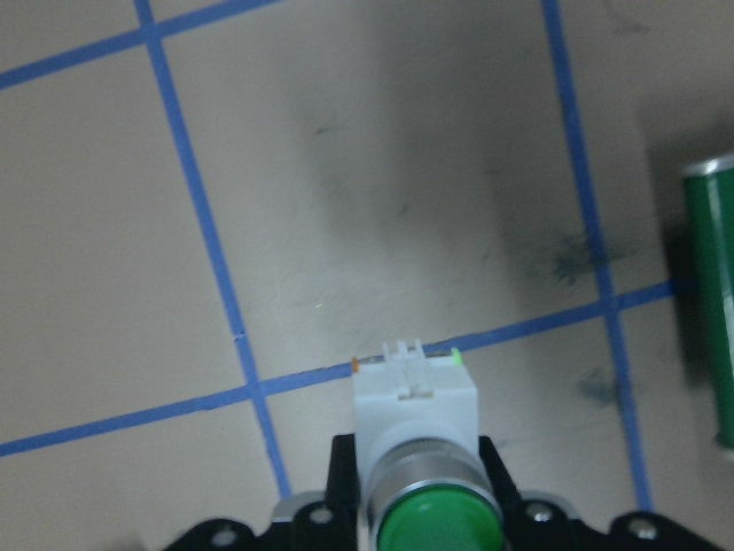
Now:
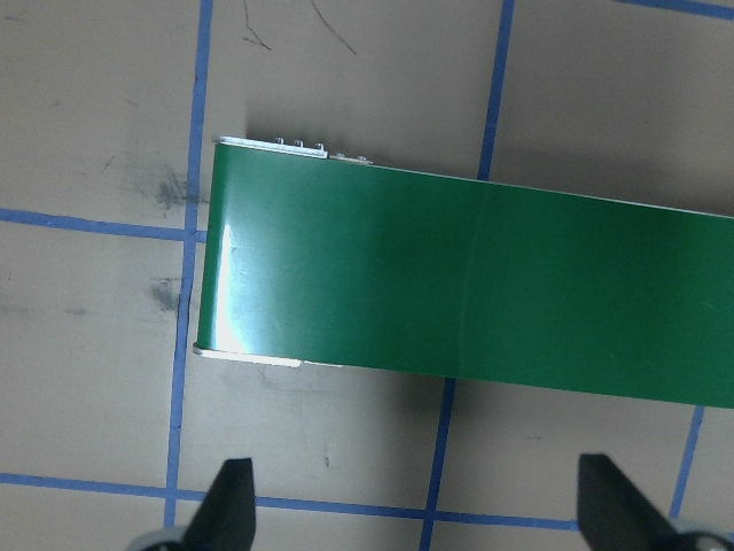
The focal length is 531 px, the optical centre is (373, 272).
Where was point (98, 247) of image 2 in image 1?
[501, 360]
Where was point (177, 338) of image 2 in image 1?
[627, 433]
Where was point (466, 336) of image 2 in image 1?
out of view
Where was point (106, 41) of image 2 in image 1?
[439, 110]
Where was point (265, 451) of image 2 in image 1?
out of view
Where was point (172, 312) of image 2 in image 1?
[613, 406]
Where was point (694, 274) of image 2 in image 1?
out of view
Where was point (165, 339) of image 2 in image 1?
[614, 441]
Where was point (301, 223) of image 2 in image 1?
out of view
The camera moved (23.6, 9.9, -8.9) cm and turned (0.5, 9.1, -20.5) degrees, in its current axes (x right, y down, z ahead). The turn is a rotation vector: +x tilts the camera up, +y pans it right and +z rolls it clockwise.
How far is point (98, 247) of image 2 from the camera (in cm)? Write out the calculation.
Match in image 1: (501, 360)
Lens distortion: small
Without the rotation = (501, 360) rotated by (-0.5, -9.1, 20.5) degrees = (378, 387)
Disparity in x = 378 - 98 = 280 px
Pixels from centre = 378 - 373 = 5 px
Depth = (focal length * move right - pixels from centre * move ahead) / disparity = (531 * 23.6 - 5 * (-8.9)) / 280 = (12531.6 - (-44.5)) / 280 = 12576.1 / 280 = 44.9 cm
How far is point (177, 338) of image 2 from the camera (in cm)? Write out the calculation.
Match in image 1: (627, 433)
Lens distortion: small
Without the rotation = (627, 433) rotated by (-0.5, -9.1, 20.5) degrees = (464, 490)
Disparity in x = 464 - 177 = 287 px
Pixels from centre = 464 - 373 = 91 px
Depth = (focal length * move right - pixels from centre * move ahead) / disparity = (531 * 23.6 - 91 * (-8.9)) / 287 = (12531.6 - (-809.9)) / 287 = 13341.5 / 287 = 46.5 cm
